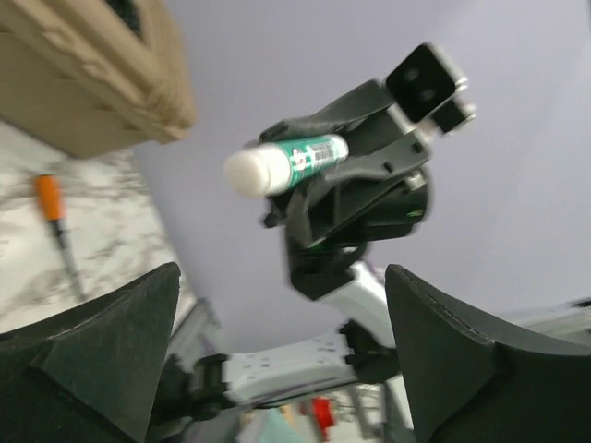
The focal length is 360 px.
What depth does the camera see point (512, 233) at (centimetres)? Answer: 78.2 centimetres
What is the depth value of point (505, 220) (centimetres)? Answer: 77.6 centimetres
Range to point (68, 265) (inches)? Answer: 20.4 inches
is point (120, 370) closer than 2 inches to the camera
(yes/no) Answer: No
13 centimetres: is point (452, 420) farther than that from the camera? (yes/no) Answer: No
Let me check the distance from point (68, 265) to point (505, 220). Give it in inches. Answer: 32.4 inches
